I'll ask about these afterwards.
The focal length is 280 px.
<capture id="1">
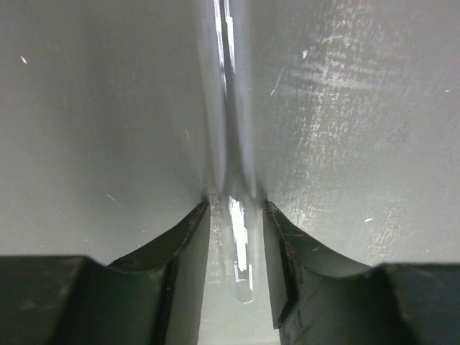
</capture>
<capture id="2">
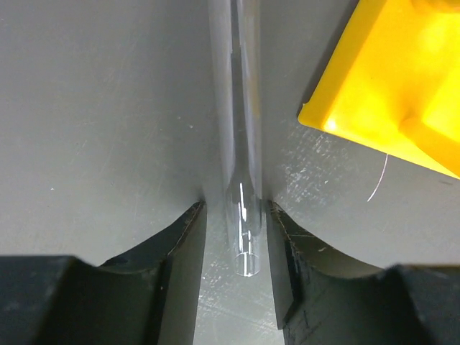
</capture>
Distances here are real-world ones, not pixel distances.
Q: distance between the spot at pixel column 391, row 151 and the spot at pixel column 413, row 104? approx 2.0 cm
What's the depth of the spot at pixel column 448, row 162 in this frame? Its depth is about 8.8 cm.
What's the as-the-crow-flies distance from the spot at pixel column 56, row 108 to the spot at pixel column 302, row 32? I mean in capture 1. About 10.1 cm apart.
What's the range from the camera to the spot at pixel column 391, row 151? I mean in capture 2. Depth: 11.5 cm.
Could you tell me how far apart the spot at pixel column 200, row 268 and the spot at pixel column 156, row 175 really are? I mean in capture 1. I get 4.8 cm.
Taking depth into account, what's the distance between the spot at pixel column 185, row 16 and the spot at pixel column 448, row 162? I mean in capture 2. 10.3 cm or so.
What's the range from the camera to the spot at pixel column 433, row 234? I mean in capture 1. Maybe 17.6 cm.
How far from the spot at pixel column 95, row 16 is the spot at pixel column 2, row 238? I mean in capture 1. Somewhere around 13.1 cm.
